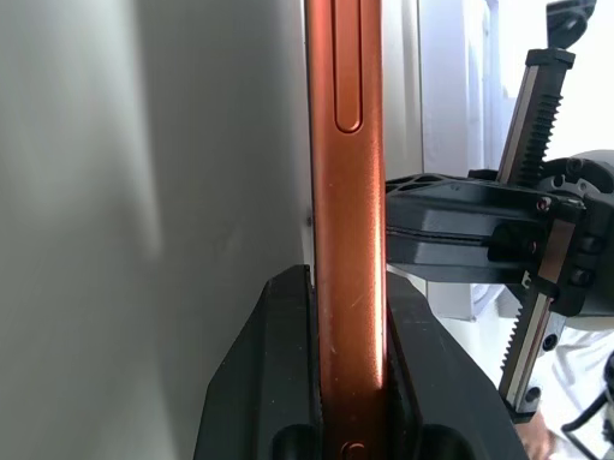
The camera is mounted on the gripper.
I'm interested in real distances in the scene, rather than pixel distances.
Say how far the spot at pixel x=153, y=406 is from the spot at pixel x=66, y=404. Reply in plain English. Measured point to point, the spot at pixel x=153, y=406 and the spot at pixel x=66, y=404 are 0.017 meters apart.
Let me know the depth of the spot at pixel x=352, y=436. Reply in plain English. From where the picture was taken, the spot at pixel x=352, y=436 is about 0.065 meters away.
Taking depth into account, what's the distance between the spot at pixel x=145, y=351 and the spot at pixel x=549, y=273? Reply in plain English. The real-world distance between the spot at pixel x=145, y=351 and the spot at pixel x=549, y=273 is approximately 0.118 meters.
between the spot at pixel x=549, y=273 and the spot at pixel x=66, y=404 which is further from camera
Reply in plain English. Comparing how far the spot at pixel x=549, y=273 and the spot at pixel x=66, y=404 are from the camera, the farther is the spot at pixel x=549, y=273.
